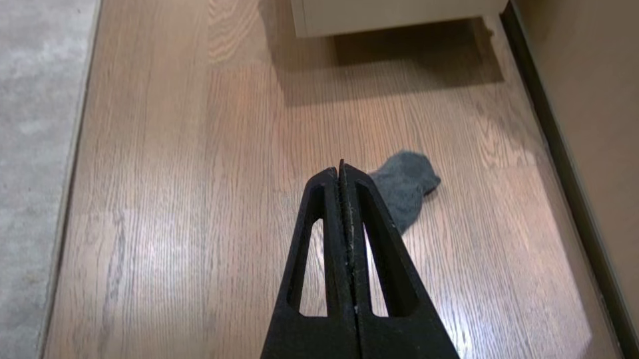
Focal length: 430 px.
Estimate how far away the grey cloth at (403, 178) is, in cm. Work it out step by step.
True size ≈ 10.0 cm
Edge pixels: (391, 157), (421, 207)
Apparent size = √((421 − 391)² + (207 − 157)²) = 58 px
Distance = focal length × true size / apparent size = 430 × 10.0 / 58 = 74.1 cm
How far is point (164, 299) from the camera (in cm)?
72.5
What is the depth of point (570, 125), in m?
0.711
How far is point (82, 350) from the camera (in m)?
0.705
